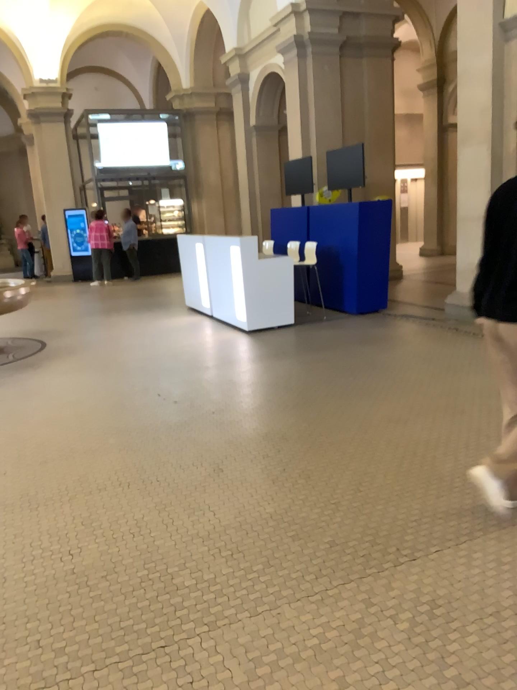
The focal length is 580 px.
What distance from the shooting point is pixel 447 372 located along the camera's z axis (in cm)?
482

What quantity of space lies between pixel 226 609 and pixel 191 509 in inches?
31.0

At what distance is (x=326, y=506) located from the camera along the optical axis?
283 centimetres

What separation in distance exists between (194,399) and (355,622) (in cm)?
280

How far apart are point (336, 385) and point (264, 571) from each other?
251 cm

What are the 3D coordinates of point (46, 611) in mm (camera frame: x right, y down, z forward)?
(-811, 1020, 2199)

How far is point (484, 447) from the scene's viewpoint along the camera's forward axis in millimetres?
3367

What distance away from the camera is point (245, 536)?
2611 mm

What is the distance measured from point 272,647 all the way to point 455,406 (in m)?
2.53

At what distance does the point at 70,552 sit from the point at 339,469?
1459mm

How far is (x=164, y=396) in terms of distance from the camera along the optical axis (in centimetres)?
473

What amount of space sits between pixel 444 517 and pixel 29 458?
98.9 inches

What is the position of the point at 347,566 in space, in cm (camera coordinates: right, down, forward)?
(36, 90, 235)

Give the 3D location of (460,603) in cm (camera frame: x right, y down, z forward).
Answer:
(73, 94, 209)

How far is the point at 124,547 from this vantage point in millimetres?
2586

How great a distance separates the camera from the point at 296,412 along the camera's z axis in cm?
418

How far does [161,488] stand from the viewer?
3133mm

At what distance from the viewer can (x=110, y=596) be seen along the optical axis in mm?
2262
